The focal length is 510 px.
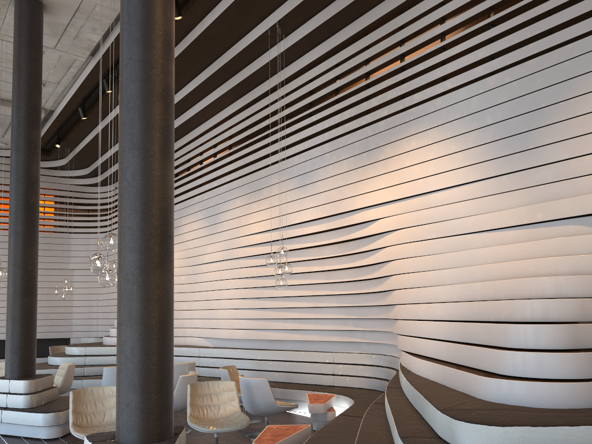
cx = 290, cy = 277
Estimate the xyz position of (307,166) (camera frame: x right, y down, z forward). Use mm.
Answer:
(254, -1630, 7528)

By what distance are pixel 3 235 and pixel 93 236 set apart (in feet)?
7.76

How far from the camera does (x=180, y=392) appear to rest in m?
6.50

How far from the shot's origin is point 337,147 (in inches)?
276

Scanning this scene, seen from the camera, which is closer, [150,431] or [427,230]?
[150,431]

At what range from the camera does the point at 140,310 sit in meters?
3.31

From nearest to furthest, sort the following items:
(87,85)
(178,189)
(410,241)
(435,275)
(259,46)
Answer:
(435,275) → (410,241) → (259,46) → (87,85) → (178,189)

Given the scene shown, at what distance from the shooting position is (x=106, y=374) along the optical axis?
7.67 meters

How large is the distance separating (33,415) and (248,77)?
5963 mm

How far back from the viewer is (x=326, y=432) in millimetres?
4982

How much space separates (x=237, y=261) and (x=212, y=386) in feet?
11.6

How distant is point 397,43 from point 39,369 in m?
8.22

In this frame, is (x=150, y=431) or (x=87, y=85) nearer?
(x=150, y=431)

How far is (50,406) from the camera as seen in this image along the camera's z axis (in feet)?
21.9

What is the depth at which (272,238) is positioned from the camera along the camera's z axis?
8.23 meters

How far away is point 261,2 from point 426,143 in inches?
125

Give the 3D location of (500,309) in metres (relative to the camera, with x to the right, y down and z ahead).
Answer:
(1.71, 0.26, 4.14)

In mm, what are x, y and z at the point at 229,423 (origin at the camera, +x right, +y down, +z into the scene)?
(-652, 1583, 5513)

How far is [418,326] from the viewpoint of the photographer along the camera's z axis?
543 centimetres

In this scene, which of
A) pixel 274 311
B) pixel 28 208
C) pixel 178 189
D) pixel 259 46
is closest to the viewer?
pixel 28 208

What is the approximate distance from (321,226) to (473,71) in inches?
111

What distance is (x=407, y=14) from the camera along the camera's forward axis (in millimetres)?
6190

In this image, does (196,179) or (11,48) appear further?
(196,179)
